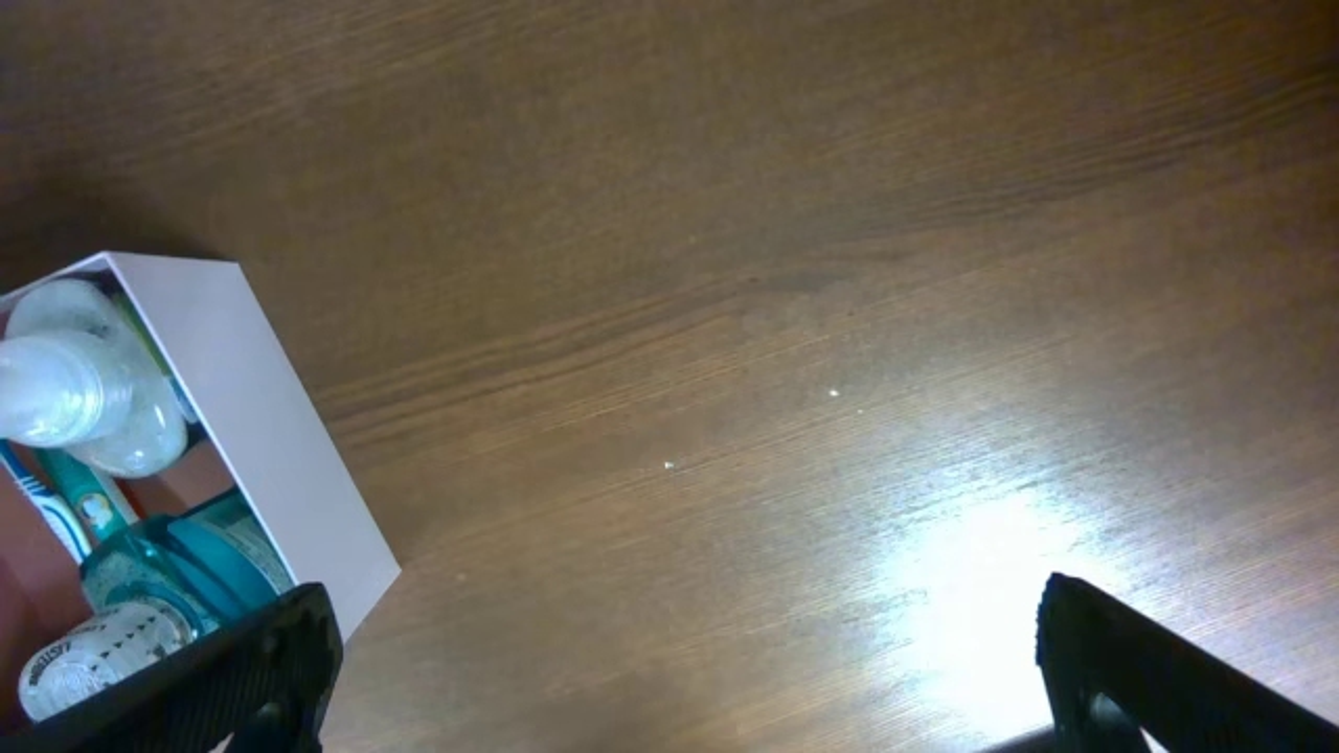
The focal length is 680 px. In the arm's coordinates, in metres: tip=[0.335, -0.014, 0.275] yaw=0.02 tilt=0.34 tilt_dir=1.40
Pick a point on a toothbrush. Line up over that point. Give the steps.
Toothbrush: at (57, 515)
Spot straight below the gripper: (632, 386)
Error right in the image ≈ -0.294 m
Error up in the image ≈ -0.064 m
Image right, in the arm's axes = (cos(yaw), sin(yaw)) = (cos(0.02), sin(0.02)) = (1.000, 0.020)
Image up, in the arm's axes = (-sin(yaw), cos(yaw)) = (-0.020, 1.000)
Move = error right × image right + error up × image up = -0.294 × (1.000, 0.020) + (-0.064) × (-0.020, 1.000) = (-0.293, -0.070) m
Goal = tip + move = (0.335, -0.014) + (-0.293, -0.070) = (0.042, -0.084) m
Length of the move = √((-0.293)² + (-0.070)²) = 0.301 m
Lined up before moving (within 0.02 m)? 0.301 ≥ 0.02, so no
